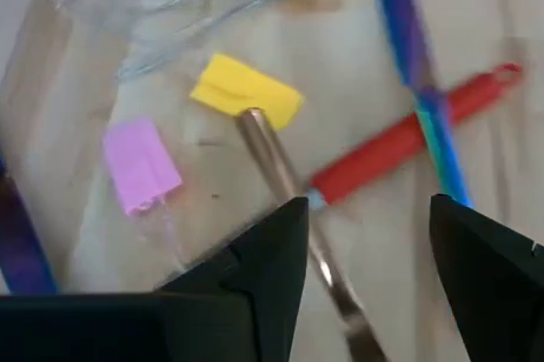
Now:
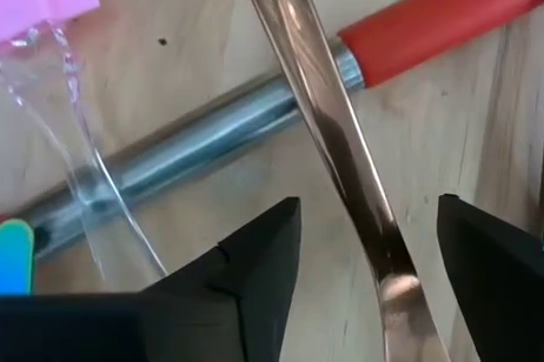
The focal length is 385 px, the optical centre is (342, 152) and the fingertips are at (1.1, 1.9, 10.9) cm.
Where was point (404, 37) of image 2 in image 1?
[348, 174]
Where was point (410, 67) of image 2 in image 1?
[357, 190]
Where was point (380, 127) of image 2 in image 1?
[346, 229]
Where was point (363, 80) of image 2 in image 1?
[327, 202]
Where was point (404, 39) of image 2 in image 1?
[348, 175]
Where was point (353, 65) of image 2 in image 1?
[319, 194]
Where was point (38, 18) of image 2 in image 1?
[152, 194]
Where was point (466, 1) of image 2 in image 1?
[383, 149]
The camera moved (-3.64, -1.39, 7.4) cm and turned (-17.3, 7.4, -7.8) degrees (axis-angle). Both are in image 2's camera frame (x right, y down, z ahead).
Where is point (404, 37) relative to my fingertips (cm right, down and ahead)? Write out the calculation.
Same point in image 1: (348, 174)
Lens distortion: small
Without the rotation = (348, 174) rotated by (17.3, -7.4, 7.8) degrees = (302, 53)
Shift in x = 302 - 404 = -102 px
Pixels from centre = 302 - 342 = -40 px
Depth = (focal length * move right - pixels from centre * move ahead) / shift = (385 * (-3.64) - (-40) * 7.4) / (-102) = (-1401.4 - (-296)) / (-102) = -1105.4 / (-102) = 10.8 cm
Right of the camera = (x - centre x) * depth / focal length = (404 - 342) * 10.8 / 385 = 1.7 cm
Down from the camera = (y - centre y) * depth / focal length = (37 - 152) * 10.8 / 385 = -3.2 cm
From the fingertips = (right, down, depth) - fingertips = (1.7, -3.2, 10.8) - (1.1, 1.9, 10.9) = (0.6, -5.1, -0.1) cm
Between the fingers? no
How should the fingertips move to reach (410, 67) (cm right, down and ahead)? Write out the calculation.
Same point in image 1: (357, 190)
Lens distortion: small
Without the rotation = (357, 190) rotated by (17.3, -7.4, 7.8) degrees = (309, 71)
Shift in x = 309 - 410 = -101 px
Pixels from centre = 309 - 342 = -33 px
Depth = (focal length * move right - pixels from centre * move ahead) / shift = (385 * (-3.64) - (-33) * 7.4) / (-101) = (-1401.4 - (-244.2)) / (-101) = -1157.2 / (-101) = 11.5 cm
Right of the camera = (x - centre x) * depth / focal length = (410 - 342) * 11.5 / 385 = 2.0 cm
Down from the camera = (y - centre y) * depth / focal length = (67 - 152) * 11.5 / 385 = -2.5 cm
From the fingertips = (right, down, depth) - fingertips = (2.0, -2.5, 11.5) - (1.1, 1.9, 10.9) = (0.9, -4.4, 0.6) cm
Between the fingers? no
